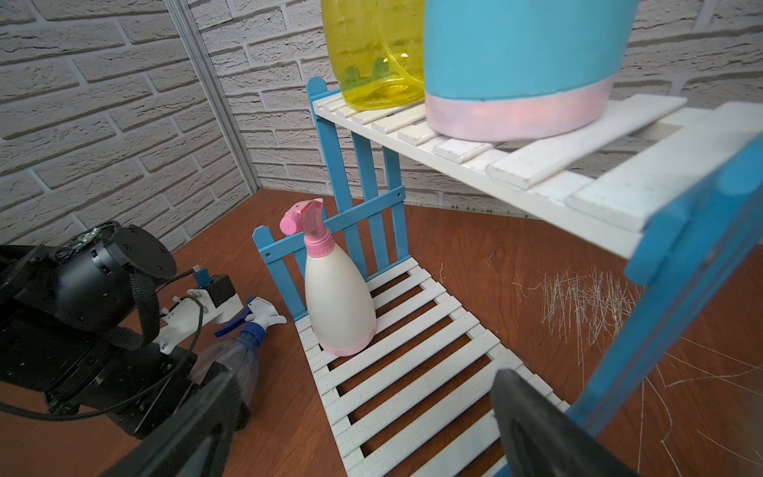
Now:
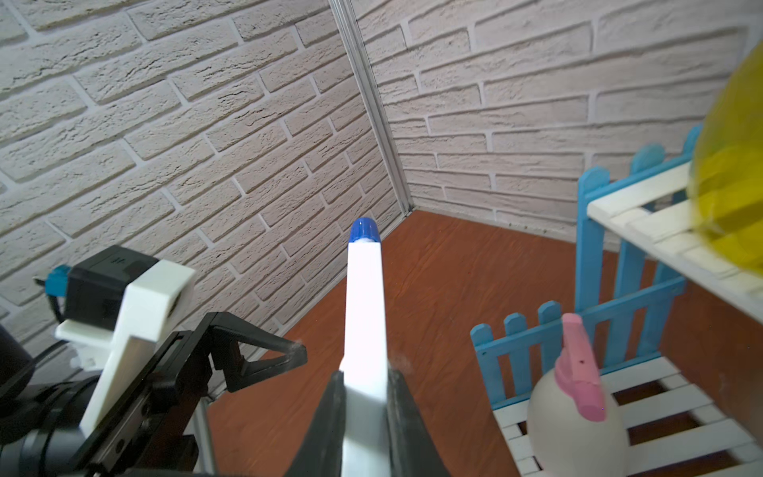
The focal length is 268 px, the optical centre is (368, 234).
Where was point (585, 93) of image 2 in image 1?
hidden
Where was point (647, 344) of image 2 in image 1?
[400, 248]
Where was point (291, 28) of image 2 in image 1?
out of view
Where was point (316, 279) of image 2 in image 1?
hidden
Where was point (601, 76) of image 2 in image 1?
hidden
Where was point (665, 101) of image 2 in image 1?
hidden
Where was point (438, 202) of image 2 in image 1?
[283, 181]
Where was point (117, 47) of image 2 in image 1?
out of view
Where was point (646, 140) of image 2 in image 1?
hidden
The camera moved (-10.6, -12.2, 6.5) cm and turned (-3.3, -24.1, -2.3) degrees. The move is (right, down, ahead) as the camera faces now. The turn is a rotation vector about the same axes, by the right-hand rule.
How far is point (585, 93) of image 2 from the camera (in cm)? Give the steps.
In image 1: hidden, so can't triangulate
Estimated depth ≈ 41.6 cm
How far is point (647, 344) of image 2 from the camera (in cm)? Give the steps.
In image 1: (400, 248)
Lens distortion: small
Without the rotation = (400, 248) rotated by (3.3, 24.1, 2.3) degrees = (528, 237)
Shift in x = 528 − 647 = -119 px
Pixels from centre = 528 − 368 = 160 px
Depth = (focal length × move right − pixels from centre × move ahead) / shift = (268 × (-10.6) − 160 × 6.5) / (-119) = (-2840.8 − 1040) / (-119) = -3880.8 / (-119) = 32.6 cm
